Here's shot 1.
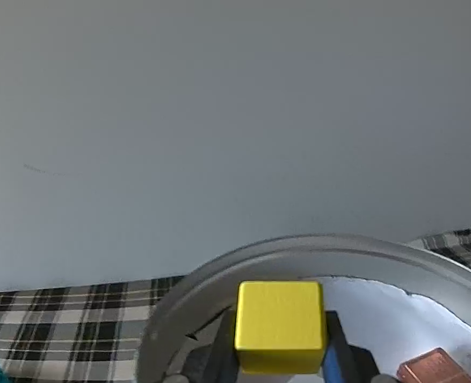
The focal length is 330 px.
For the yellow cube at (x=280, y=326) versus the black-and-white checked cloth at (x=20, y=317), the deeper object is the black-and-white checked cloth.
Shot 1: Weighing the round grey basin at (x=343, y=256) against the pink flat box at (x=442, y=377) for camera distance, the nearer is the pink flat box.
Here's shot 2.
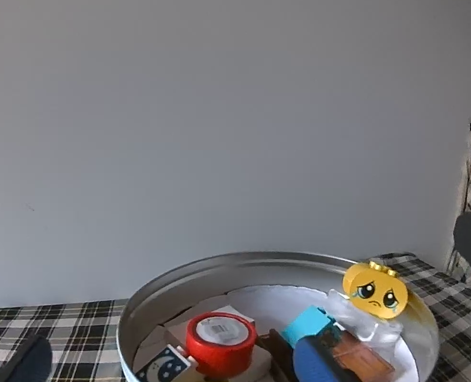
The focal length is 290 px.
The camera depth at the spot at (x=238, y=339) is 0.189 metres.
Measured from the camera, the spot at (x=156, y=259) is 0.386 metres away.
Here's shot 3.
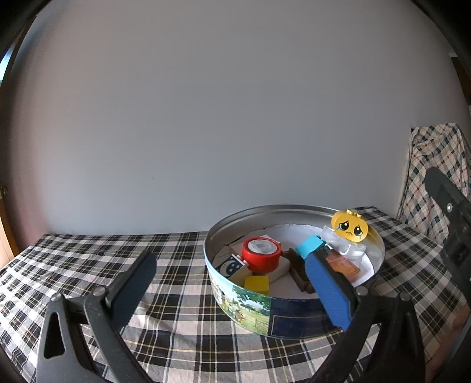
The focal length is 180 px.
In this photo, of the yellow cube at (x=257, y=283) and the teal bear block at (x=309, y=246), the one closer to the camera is the yellow cube.
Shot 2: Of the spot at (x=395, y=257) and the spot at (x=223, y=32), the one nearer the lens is the spot at (x=223, y=32).
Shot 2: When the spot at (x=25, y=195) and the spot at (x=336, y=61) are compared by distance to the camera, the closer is the spot at (x=25, y=195).
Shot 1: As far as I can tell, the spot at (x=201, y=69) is 0.281 metres from the camera.
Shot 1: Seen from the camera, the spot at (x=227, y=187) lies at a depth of 0.324 metres.
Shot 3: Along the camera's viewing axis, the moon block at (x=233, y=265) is 0.215 metres out.
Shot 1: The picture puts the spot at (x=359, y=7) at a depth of 0.278 metres.
